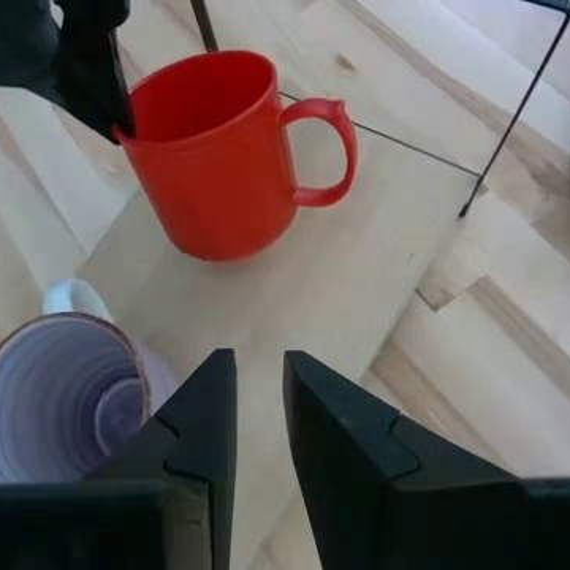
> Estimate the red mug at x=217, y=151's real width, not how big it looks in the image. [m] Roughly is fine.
0.10
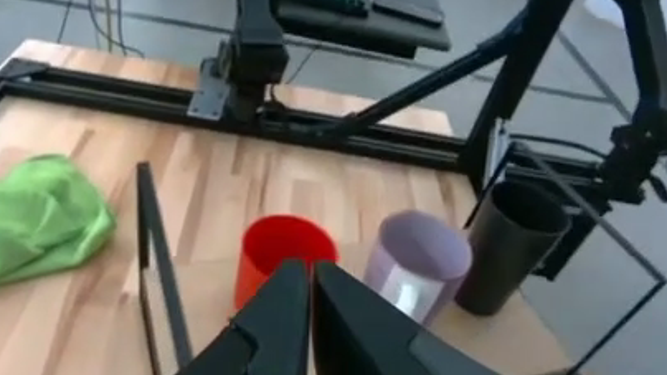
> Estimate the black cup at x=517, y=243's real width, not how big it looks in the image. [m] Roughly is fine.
0.07
